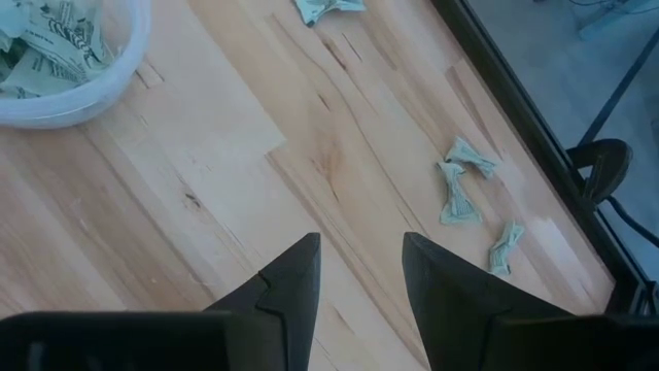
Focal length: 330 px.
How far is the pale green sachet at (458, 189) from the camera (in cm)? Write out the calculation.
Physical size ≈ 4.7 cm
Opposite edges: (458, 165), (460, 222)
Apparent size = √((460 - 458)² + (222 - 165)²) = 57 px
Depth = focal length · physical size / apparent size = 330 · 4.7 / 57 = 27.2 cm
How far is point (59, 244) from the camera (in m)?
0.16
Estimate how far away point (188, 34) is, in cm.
21.8
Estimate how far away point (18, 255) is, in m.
0.16
